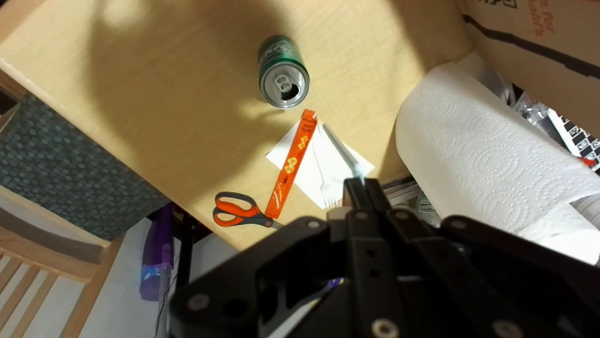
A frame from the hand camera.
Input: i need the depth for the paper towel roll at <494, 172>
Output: Approx. 34.1 cm
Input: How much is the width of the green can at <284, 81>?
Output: Approx. 5.2 cm
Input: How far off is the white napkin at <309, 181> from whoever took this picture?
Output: Approx. 58.2 cm
